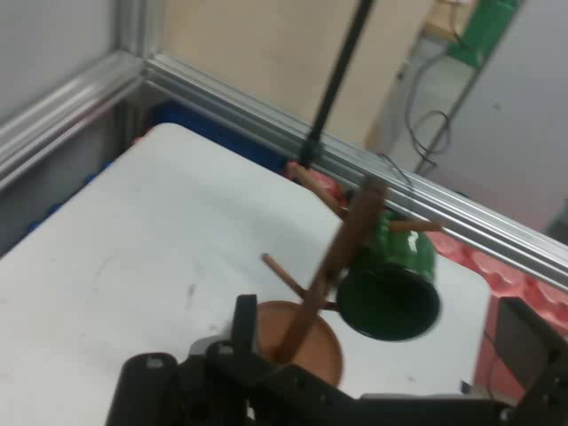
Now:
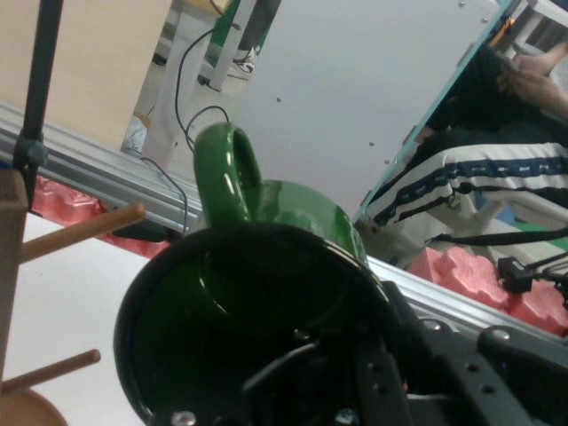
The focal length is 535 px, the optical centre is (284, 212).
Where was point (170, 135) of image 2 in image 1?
[396, 134]
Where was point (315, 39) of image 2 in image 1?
[536, 56]
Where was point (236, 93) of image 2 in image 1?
[435, 88]
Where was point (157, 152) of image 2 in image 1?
[383, 148]
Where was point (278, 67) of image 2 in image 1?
[498, 79]
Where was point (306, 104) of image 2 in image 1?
[521, 110]
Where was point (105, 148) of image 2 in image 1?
[351, 146]
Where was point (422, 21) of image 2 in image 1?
out of view
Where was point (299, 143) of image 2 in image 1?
[510, 144]
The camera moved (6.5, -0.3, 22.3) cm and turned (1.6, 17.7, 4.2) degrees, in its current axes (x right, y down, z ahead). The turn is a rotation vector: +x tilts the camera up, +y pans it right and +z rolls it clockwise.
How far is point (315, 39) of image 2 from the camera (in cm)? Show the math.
Same point in image 1: (536, 56)
Lens distortion: small
Corrected for the turn = (536, 56) rotated by (-1.6, -17.7, -4.2) degrees = (344, 74)
Disparity in y = 74 − 39 = 35 px
Pixels from centre = 74 − 212 = -138 px
Depth = (focal length × move down − pixels from centre × move ahead) ÷ disparity = (535 × (-0.3) − (-138) × 22.3) ÷ 35 = (-160.5 − (-3077.4)) ÷ 35 = 2916.9 ÷ 35 = 83.3 cm
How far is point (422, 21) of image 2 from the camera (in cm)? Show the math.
Same point in image 1: out of view, so can't triangulate
Estimated depth ≈ 79.9 cm
